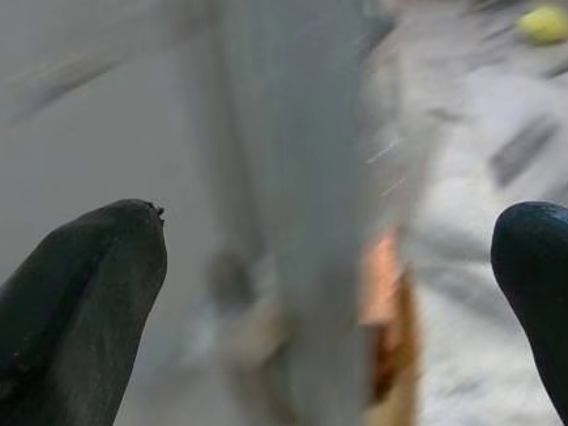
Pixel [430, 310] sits 38.4 inches from the camera.
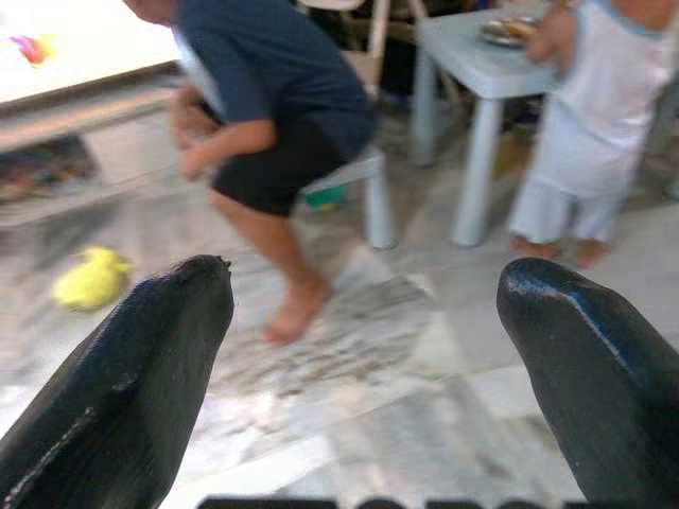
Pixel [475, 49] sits 41.3 inches from the camera.
